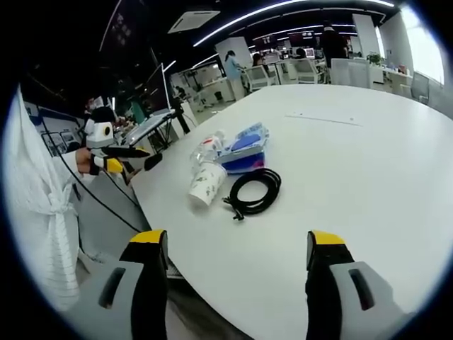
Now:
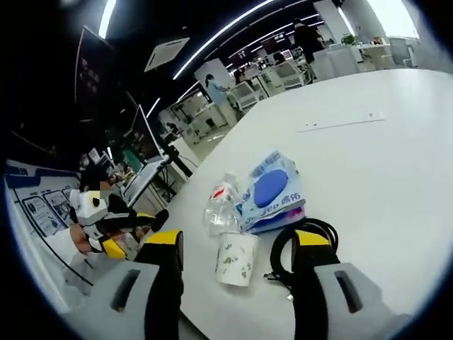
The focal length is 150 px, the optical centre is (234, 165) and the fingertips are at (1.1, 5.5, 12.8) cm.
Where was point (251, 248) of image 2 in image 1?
[218, 176]
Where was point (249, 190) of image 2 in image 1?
[231, 145]
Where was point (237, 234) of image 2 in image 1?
[211, 163]
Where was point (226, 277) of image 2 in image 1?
[194, 190]
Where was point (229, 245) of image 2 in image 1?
[204, 169]
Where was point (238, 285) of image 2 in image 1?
[202, 199]
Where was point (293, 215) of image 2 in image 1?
[256, 166]
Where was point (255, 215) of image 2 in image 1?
[227, 154]
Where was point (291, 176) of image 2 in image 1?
[262, 137]
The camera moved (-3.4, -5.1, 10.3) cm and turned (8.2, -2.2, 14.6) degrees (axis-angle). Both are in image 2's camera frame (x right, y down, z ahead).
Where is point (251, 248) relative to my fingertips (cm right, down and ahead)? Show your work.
In image 1: (218, 176)
Lens distortion: too large to triangulate
Depth ≈ 19.5 cm
Right of the camera ≈ 2.5 cm
Down from the camera ≈ 12.1 cm
Offset = (right, down, depth) − fingertips = (2.5, 12.1, 19.5) − (1.1, 5.5, 12.8) = (1.4, 6.6, 6.7) cm
If I closed now, would that point be between the fingertips? no
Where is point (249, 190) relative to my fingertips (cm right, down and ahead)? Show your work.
In image 1: (231, 145)
Lens distortion: small
Without the rotation = (231, 145) rotated by (-8.2, 2.2, -14.6) degrees = (235, 167)
Parallax in y = 167 − 190 = -23 px
Pixels from centre = 167 − 165 = 2 px
Depth = (focal length × move down − pixels from centre × move ahead) / parallax = (150 × (-5.1) − 2 × 10.3) / (-23) = (-765 − 20.6) / (-23) = -785.6 / (-23) = 34.2 cm
Right of the camera = (x − centre x) × depth / focal length = (249 − 234) × 34.2 / 150 = 3.4 cm
Down from the camera = (y − centre y) × depth / focal length = (190 − 165) × 34.2 / 150 = 5.7 cm
Offset = (right, down, depth) − fingertips = (3.4, 5.7, 34.2) − (1.1, 5.5, 12.8) = (2.3, 0.2, 21.4) cm
If I closed now, would that point be between the fingertips? no
